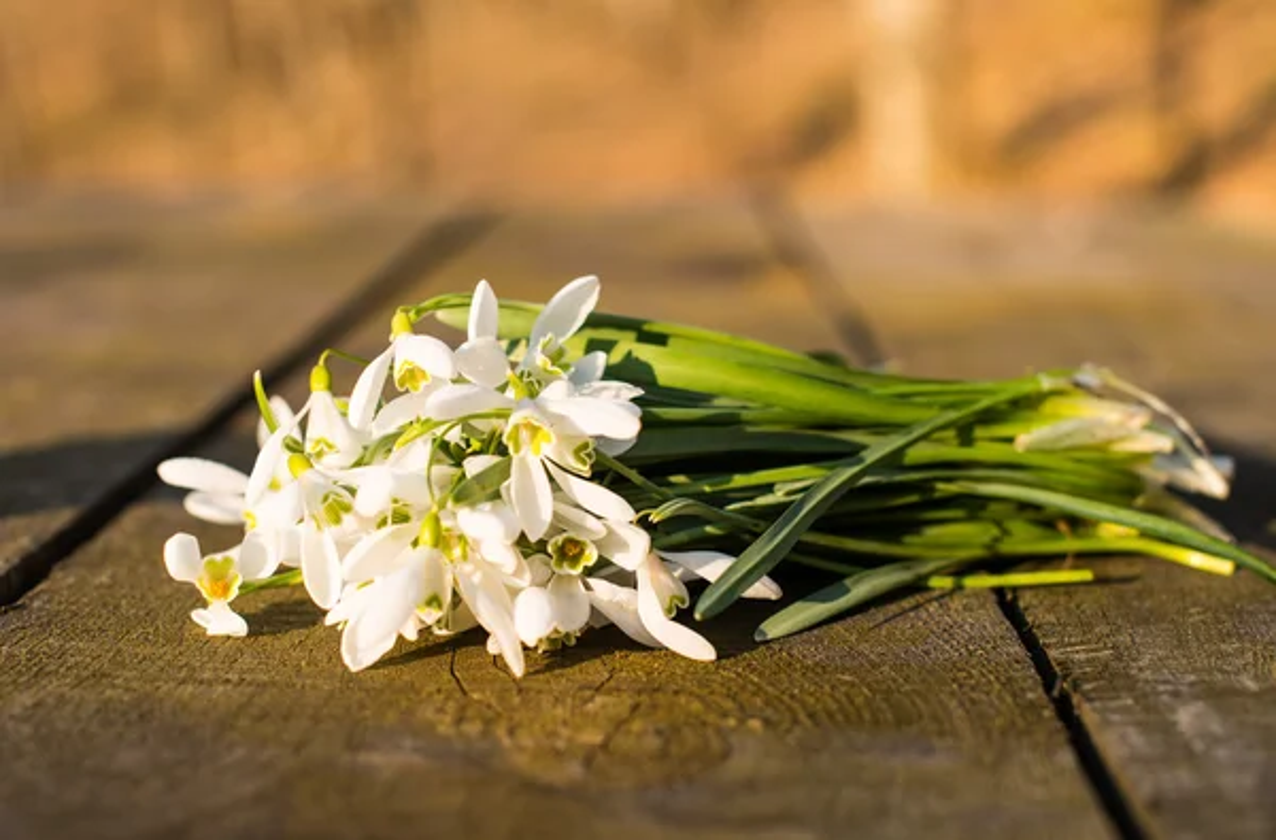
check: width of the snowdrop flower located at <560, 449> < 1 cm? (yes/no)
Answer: No.
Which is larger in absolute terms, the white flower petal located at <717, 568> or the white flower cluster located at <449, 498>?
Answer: The white flower cluster.
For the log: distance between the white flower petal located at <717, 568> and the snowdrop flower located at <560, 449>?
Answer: ~3.5 cm.
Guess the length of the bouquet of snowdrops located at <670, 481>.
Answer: ~16.7 cm.
